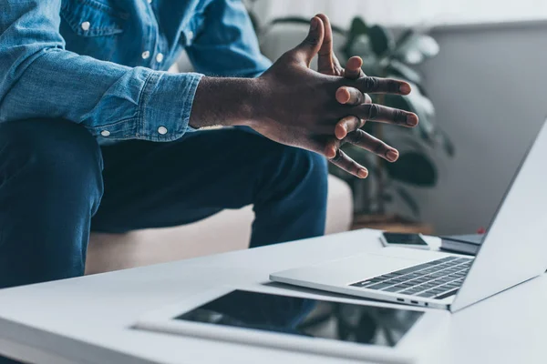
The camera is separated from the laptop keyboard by 5 ft.
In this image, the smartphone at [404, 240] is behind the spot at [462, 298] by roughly 2 ft.
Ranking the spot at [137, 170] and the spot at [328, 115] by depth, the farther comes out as the spot at [137, 170].
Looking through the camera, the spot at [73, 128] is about 6 ft away.
